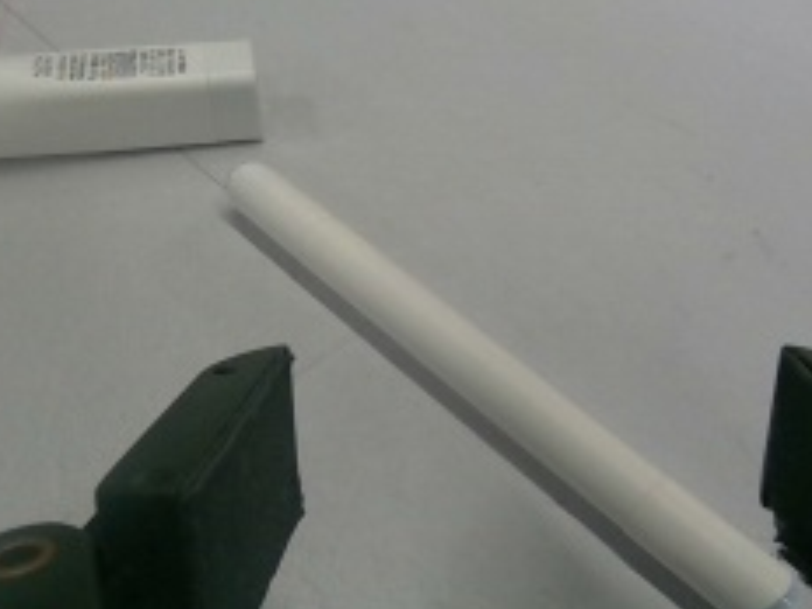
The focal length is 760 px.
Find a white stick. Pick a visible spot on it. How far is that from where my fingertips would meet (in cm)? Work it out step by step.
Where the fingertips would meet: at (524, 400), depth ≈ 11.2 cm
White stick: at (512, 411), depth ≈ 14.7 cm
Forward = object depth - fingertip depth = 14.7 - 11.2 = 3.5 cm
Right of the fingertips ≈ 0.0 cm
Down from the fingertips ≈ 0.4 cm
Distance = √(forward² + right² + down²) = √(3.5² + 0.0² + 0.4²) = 3.5 cm
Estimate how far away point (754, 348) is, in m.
0.169
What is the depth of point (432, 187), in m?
0.195
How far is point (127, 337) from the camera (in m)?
0.160
